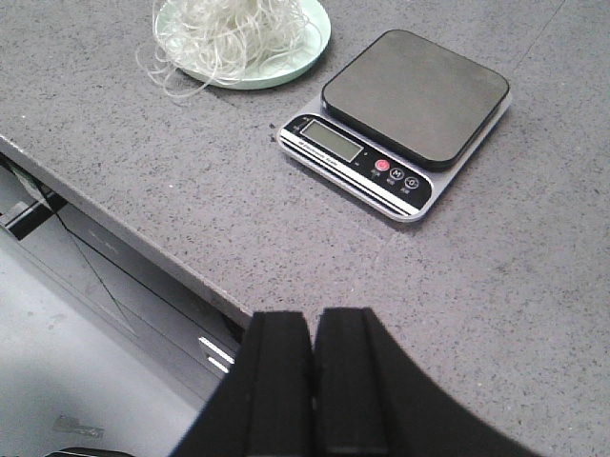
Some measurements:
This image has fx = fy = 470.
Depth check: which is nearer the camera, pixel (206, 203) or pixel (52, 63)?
Pixel (206, 203)

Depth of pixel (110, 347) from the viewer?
Roughly 115.7 cm

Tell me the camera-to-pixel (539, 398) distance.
Roughly 31.8 cm

